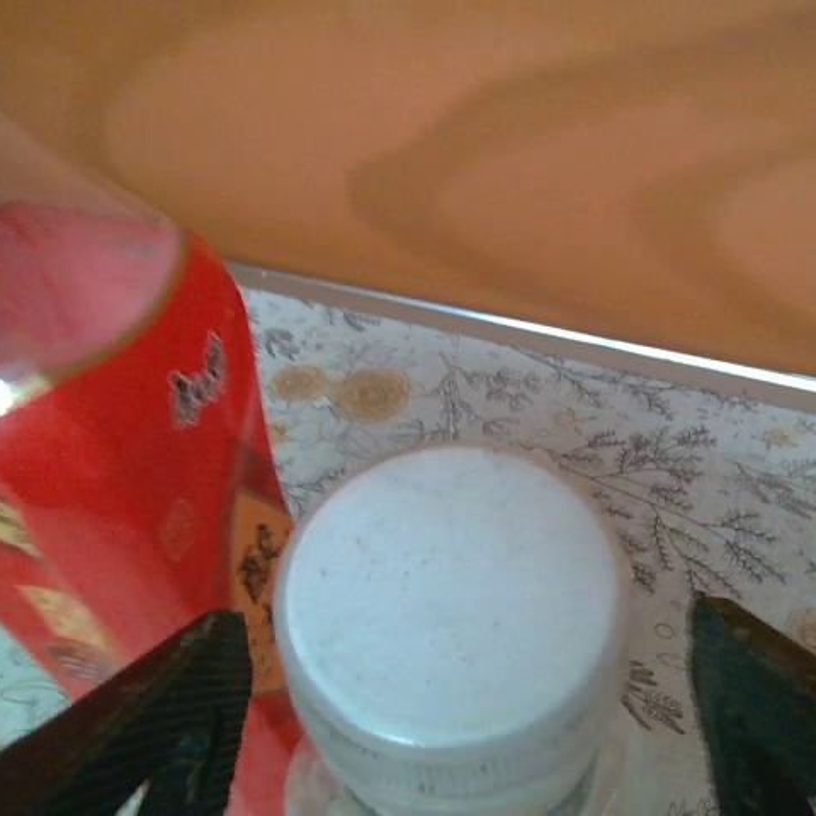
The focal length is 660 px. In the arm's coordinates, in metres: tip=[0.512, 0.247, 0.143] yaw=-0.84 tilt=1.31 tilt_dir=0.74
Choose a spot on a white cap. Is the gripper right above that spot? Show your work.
White cap: pixel (454, 587)
Where the gripper would land: (468, 635)
Offset right in the picture ≈ -0.001 m
Offset up in the picture ≈ -0.010 m (as if seen from straight overhead; perspective puts the point's pixel above the landing spot)
Picture right, in the arm's axes = (cos(yaw), sin(yaw)) = (cos(-0.84), sin(-0.84)) = (0.667, -0.745)
Picture up, in the arm's axes = (-sin(yaw), cos(yaw)) = (0.745, 0.667)
Move = offset right × picture right + offset up × picture up = -0.001 × (0.667, -0.745) + (-0.010) × (0.745, 0.667) = (-0.008, -0.006) m
Goal = tip + move = (0.512, 0.247) + (-0.008, -0.006) = (0.504, 0.241) m
Distance to move = √((-0.008)² + (-0.006)²) = 0.010 m
Lined up (within 0.02 m)? 0.010 < 0.02, so yes
